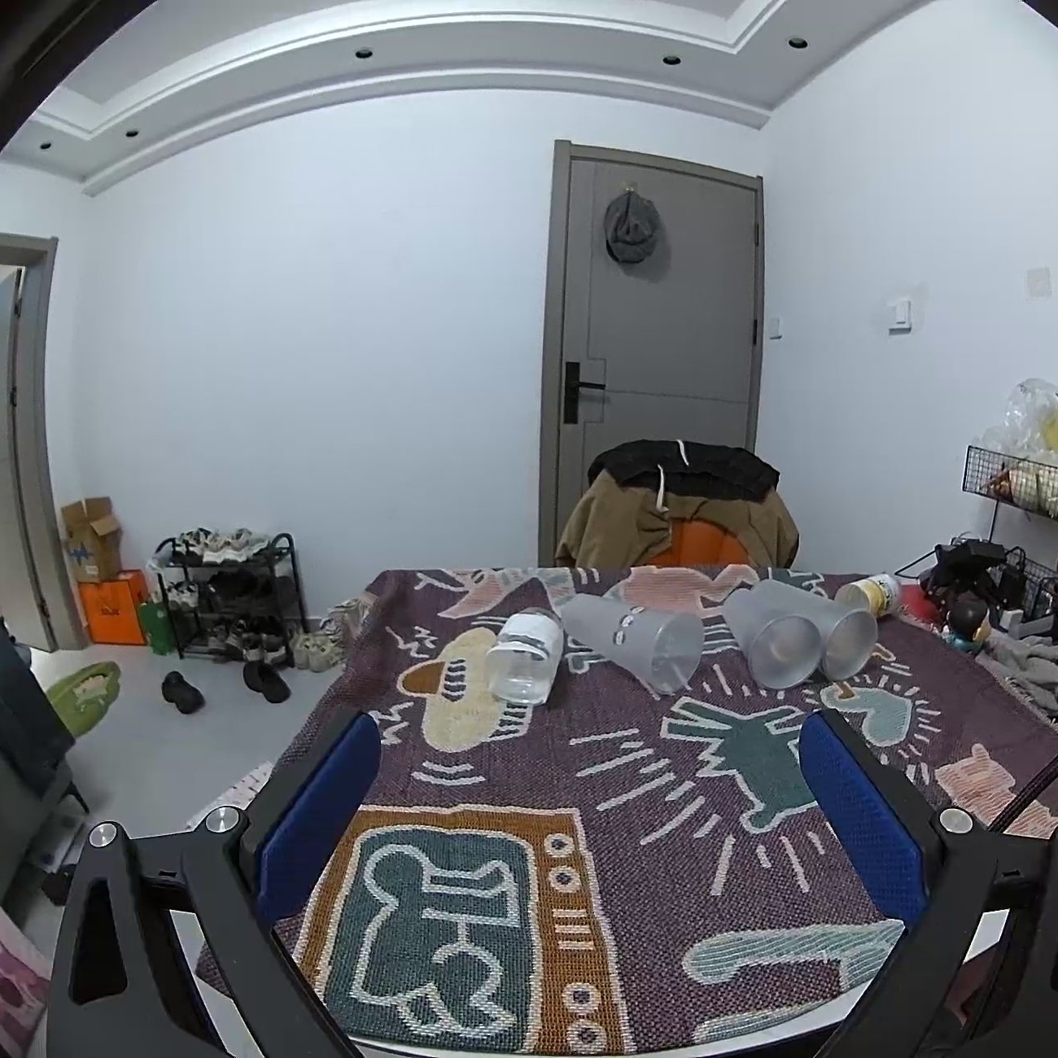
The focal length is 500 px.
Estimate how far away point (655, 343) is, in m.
1.790
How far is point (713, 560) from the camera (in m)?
1.321
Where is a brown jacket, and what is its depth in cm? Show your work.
Position in the image: (615, 526)
Endpoints: (569, 519), (792, 519)
Apparent span = 792 − 569 = 223 px
True span ≈ 58.7 cm
Distance from the camera = focal length × true span / apparent span = 500 × 58.7 / 223 = 131.6 cm
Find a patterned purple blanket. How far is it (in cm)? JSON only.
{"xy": [611, 868], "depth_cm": 28.7}
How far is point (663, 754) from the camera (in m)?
0.405
